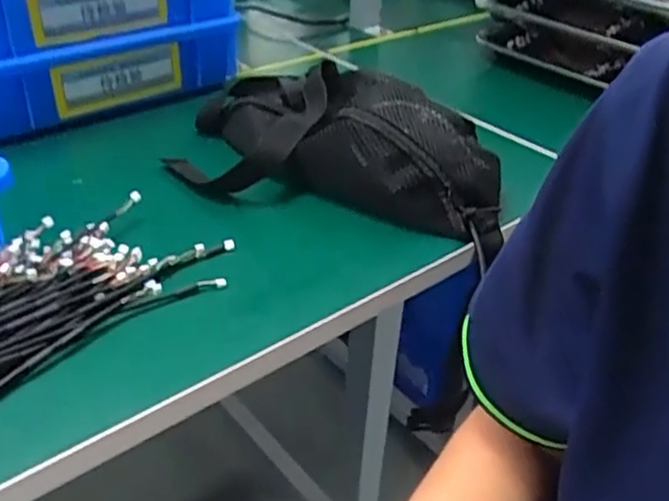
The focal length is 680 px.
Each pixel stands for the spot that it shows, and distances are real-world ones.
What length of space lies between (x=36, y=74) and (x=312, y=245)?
328 mm

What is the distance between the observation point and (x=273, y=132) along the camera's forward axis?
0.549m

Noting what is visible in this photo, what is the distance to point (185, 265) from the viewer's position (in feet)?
1.532

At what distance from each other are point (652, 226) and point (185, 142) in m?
0.547

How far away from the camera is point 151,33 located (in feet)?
2.183

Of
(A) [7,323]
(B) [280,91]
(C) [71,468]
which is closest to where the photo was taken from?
(C) [71,468]

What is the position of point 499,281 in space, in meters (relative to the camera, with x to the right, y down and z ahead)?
(0.085, 0.016, 0.348)

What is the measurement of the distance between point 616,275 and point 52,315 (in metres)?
0.312

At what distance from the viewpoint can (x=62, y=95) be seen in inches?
25.70

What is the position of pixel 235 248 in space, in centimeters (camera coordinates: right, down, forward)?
(-7.1, -0.2, 48.5)

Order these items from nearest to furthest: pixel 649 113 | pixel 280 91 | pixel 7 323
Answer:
pixel 649 113
pixel 7 323
pixel 280 91

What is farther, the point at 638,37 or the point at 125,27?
the point at 638,37

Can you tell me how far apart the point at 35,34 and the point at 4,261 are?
31.2 centimetres

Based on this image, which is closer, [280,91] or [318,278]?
[318,278]

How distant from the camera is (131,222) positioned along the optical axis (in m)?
0.506

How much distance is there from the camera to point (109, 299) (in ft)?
1.402

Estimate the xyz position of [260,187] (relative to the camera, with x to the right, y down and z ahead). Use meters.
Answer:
(-0.059, -0.050, 0.538)

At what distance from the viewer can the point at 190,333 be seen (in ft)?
1.406

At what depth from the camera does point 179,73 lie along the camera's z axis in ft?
2.421

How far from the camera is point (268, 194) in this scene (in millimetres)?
540

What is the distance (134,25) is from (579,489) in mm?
564

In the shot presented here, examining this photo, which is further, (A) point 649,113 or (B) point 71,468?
(B) point 71,468

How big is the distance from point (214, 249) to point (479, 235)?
0.642 feet
